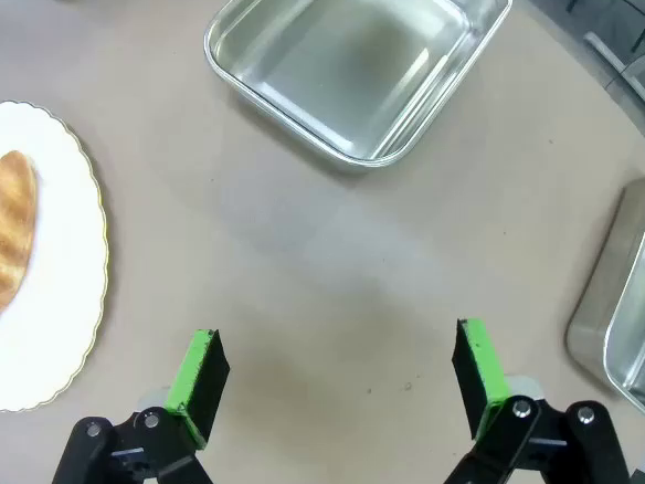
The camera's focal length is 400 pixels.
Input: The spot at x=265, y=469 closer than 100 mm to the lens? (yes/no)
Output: No.
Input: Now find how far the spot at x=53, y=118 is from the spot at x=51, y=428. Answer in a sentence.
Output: The 3D distance between the spot at x=51, y=428 and the spot at x=53, y=118 comes to 217 mm.
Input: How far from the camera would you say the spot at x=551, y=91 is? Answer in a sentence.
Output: The spot at x=551, y=91 sits 265 mm from the camera.
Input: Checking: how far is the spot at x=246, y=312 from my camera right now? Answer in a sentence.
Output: As far as I can tell, the spot at x=246, y=312 is 236 mm from the camera.
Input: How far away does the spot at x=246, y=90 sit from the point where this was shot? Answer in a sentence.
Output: The z-distance from the camera to the spot at x=246, y=90 is 197 mm.
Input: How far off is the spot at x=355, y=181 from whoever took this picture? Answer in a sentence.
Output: The camera depth at the spot at x=355, y=181 is 246 mm.
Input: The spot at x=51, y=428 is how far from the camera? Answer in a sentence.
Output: In this image, the depth of the spot at x=51, y=428 is roughly 218 mm.
